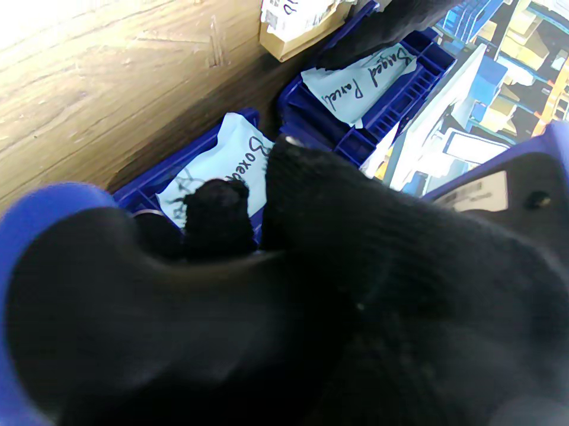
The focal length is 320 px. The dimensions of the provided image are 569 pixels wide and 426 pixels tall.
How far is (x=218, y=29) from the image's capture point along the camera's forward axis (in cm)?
25.2

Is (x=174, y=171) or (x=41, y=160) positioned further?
(x=174, y=171)

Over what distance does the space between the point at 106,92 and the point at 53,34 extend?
52 mm

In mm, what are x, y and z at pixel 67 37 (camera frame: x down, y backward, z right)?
(-93, -164, -115)

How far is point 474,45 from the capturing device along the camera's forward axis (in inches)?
38.15

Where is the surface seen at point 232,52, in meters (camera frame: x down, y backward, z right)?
(-0.144, -0.284, -0.046)

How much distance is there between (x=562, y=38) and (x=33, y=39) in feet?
4.525

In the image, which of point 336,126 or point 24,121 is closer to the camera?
point 24,121

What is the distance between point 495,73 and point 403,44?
70.3 centimetres

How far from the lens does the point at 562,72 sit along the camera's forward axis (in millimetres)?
962

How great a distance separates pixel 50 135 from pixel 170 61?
97mm

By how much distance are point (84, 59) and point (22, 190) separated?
0.100 m

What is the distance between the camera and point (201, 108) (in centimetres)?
30.5

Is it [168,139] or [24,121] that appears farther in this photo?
[168,139]

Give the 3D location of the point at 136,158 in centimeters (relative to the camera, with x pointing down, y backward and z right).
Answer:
(-4.9, -28.2, -13.2)

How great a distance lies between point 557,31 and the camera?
1.019 meters

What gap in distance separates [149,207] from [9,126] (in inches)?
4.93

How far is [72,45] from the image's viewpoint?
0.168 metres

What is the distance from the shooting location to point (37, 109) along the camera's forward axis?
0.178 m

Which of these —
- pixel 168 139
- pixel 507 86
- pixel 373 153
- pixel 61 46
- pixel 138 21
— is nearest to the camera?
pixel 61 46

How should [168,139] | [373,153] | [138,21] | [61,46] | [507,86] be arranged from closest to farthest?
1. [61,46]
2. [138,21]
3. [168,139]
4. [373,153]
5. [507,86]

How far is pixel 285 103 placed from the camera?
40.0 centimetres

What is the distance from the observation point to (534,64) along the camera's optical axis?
96.6 centimetres
